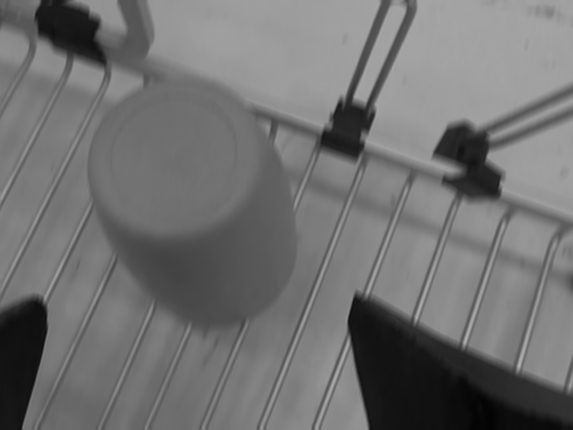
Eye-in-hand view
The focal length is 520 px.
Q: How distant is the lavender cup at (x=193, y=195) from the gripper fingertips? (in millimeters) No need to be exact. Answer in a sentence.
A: It measures 40 mm.
